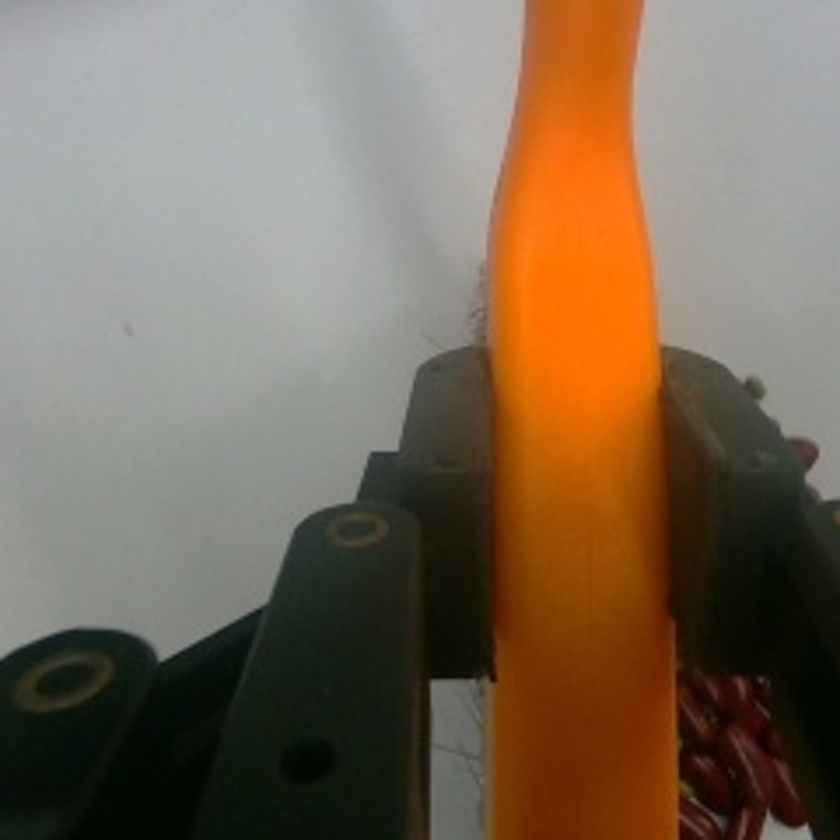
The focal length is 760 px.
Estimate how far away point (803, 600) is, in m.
0.071
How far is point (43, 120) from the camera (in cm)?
19.1
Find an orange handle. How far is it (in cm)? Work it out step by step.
Pixel: (586, 642)
Opposite edges: (498, 420), (659, 420)
Size in pixels = 659 - 498 = 161 px
Physical size ≈ 1.9 cm
Depth = focal length · physical size / size in pixels = 760 · 1.9 / 161 = 9.0 cm
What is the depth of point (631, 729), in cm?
8.6
